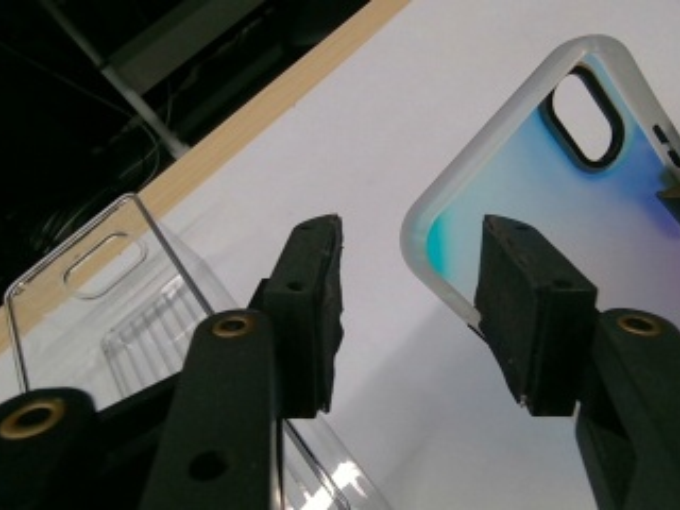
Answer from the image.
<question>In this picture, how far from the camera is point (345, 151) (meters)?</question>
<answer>Somewhere near 0.36 meters.</answer>
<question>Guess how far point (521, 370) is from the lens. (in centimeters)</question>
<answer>8 centimeters.</answer>
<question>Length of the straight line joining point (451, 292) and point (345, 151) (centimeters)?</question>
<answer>The distance is about 26 centimeters.</answer>
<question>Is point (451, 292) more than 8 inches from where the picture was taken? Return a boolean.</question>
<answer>False</answer>
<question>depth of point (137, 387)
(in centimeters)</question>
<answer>That's 31 centimeters.</answer>
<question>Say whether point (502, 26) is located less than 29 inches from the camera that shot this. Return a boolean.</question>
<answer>True</answer>
